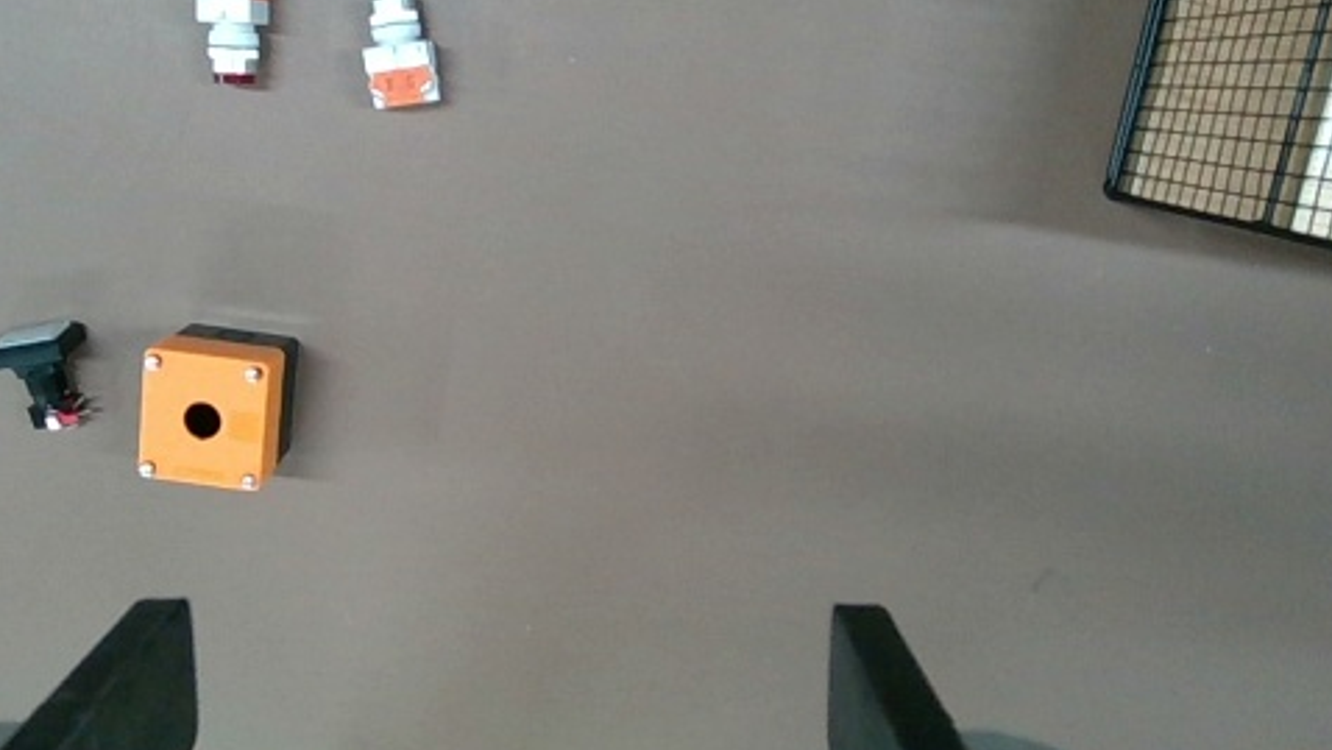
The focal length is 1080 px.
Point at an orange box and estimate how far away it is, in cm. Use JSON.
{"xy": [215, 425], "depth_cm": 62.0}
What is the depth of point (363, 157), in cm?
64.8
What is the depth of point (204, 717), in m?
0.711
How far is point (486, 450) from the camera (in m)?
0.676
